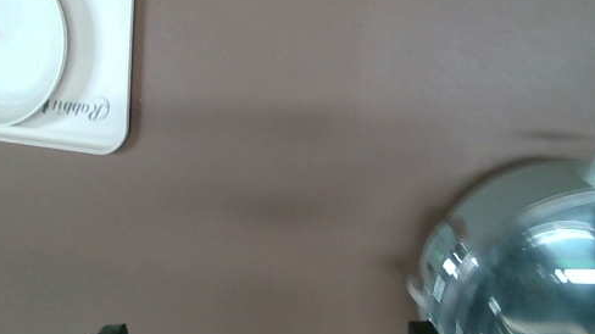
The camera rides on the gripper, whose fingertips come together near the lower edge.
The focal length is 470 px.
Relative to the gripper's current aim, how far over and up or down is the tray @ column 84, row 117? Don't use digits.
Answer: Left: twenty-three centimetres and up: six centimetres.
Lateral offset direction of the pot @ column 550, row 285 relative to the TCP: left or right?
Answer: Right.
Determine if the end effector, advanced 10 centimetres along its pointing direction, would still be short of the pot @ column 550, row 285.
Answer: Yes.
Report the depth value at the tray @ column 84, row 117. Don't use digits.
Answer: Fifty-three centimetres.
